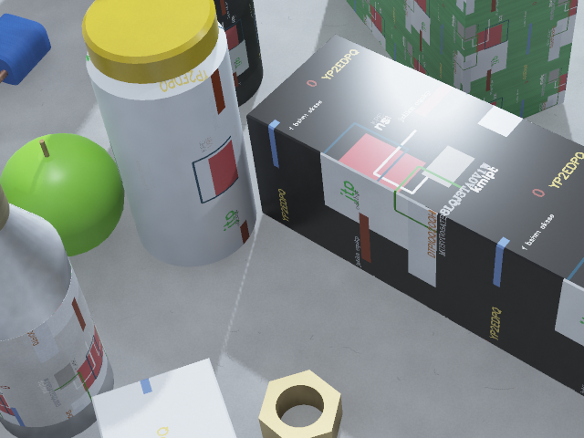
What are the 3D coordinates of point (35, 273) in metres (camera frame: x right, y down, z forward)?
(-0.099, 0.021, 0.419)

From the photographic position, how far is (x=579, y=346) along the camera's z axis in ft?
1.501

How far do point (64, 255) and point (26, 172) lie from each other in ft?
0.325

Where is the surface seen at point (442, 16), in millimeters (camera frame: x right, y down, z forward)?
(74, -100, 542)

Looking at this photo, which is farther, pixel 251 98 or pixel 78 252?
pixel 251 98

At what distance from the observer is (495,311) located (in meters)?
0.482

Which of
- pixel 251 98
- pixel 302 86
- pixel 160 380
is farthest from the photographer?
pixel 251 98

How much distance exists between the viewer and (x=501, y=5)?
0.522 m

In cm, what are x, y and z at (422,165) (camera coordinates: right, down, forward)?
(5.7, -2.3, 48.0)

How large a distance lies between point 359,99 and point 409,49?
0.103 metres

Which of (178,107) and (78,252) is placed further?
(78,252)

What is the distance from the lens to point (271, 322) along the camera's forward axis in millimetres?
521

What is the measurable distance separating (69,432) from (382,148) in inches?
7.43

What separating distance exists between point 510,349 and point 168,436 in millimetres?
163

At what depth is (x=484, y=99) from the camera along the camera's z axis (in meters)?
0.566

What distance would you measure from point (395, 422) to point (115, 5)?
0.217 meters

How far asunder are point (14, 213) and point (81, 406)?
0.105 meters

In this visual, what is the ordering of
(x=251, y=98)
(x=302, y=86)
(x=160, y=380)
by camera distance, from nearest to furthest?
1. (x=160, y=380)
2. (x=302, y=86)
3. (x=251, y=98)

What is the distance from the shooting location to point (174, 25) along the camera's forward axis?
450mm

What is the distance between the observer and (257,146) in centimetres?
52.2

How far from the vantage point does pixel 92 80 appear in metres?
0.463

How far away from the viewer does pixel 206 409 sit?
1.420 feet

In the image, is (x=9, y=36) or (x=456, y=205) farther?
(x=9, y=36)
